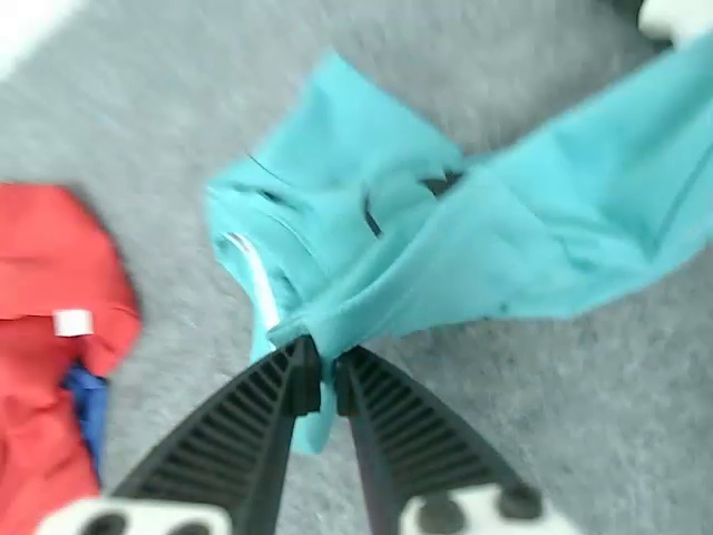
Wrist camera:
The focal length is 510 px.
Question: the depth at the spot at <101, 440>?
a: 0.292 meters
b: 0.142 meters
c: 0.069 meters
Answer: a: 0.292 meters

Question: the depth at the spot at <269, 156>?
a: 0.490 meters
b: 0.251 meters
Answer: b: 0.251 meters

Question: the depth at the spot at <118, 397>?
a: 0.174 meters
b: 0.104 meters
c: 0.292 meters
Answer: c: 0.292 meters

Question: the depth at the spot at <84, 212>?
a: 0.297 meters
b: 0.136 meters
Answer: a: 0.297 meters

Question: the depth at the spot at <583, 74>?
a: 0.194 meters
b: 0.273 meters
c: 0.383 meters
d: 0.537 meters
Answer: b: 0.273 meters

Question: the depth at the spot at <478, 41>?
a: 0.423 meters
b: 0.280 meters
Answer: b: 0.280 meters

Question: What's the spatial distance between the spot at <84, 212> and the spot at <118, 397>?
a: 0.186 meters
b: 0.109 meters
Answer: b: 0.109 meters

Question: What depth does the camera see the spot at <383, 187> at?
a: 0.122 meters
b: 0.242 meters
c: 0.062 meters
Answer: b: 0.242 meters

